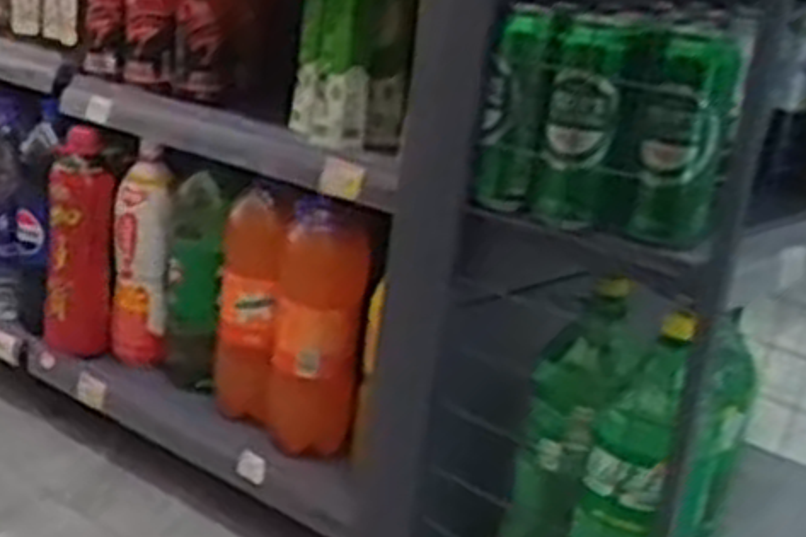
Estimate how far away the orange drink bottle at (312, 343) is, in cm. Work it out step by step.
Edges: (332, 202), (300, 455)
Actual size ≈ 31.3 cm
Apparent size = √((332 - 300)² + (455 - 202)²) = 255 px
Focal length ≈ 1200 px
Depth = focal length × actual size / apparent size = 1200 × 31.3 / 255 = 147.3 cm
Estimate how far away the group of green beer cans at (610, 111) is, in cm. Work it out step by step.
Edges: (480, 118), (738, 118)
Actual size ≈ 22.1 cm
Apparent size = 738 - 480 = 258 px
Depth = focal length × actual size / apparent size = 1200 × 22.1 / 258 = 102.8 cm
